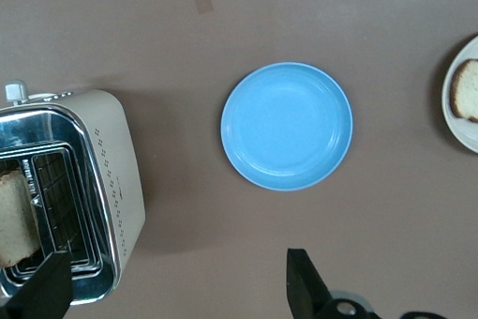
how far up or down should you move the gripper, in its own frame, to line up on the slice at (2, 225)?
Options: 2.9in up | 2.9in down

2.9in down

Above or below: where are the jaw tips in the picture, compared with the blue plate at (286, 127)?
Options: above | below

below

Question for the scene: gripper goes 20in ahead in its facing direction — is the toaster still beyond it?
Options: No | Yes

No

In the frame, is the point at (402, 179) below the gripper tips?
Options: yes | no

no

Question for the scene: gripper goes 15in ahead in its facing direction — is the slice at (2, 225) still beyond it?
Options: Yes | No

No

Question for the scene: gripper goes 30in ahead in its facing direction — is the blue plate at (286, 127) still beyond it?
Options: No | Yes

No

